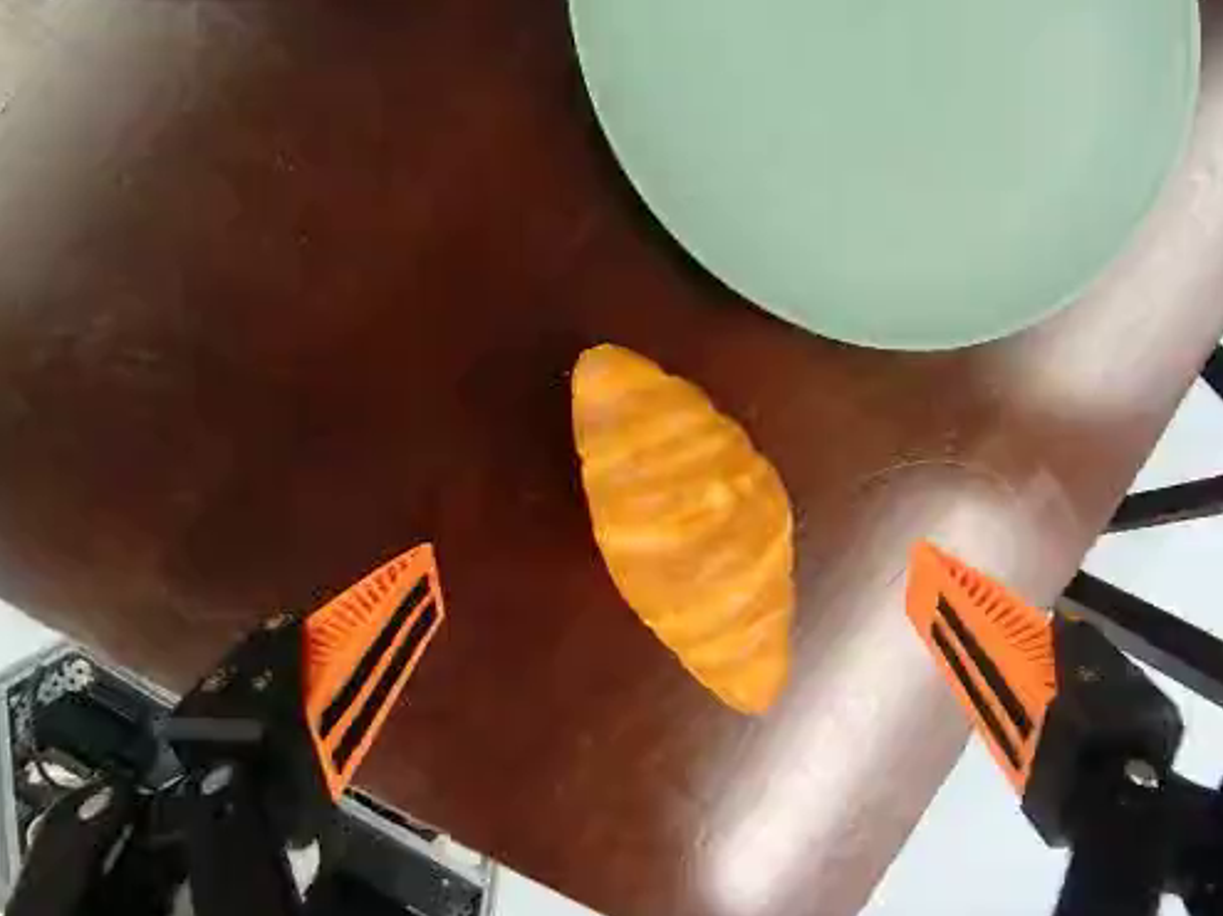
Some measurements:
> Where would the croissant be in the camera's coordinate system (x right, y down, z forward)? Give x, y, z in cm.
(0.5, 3.1, 18.7)
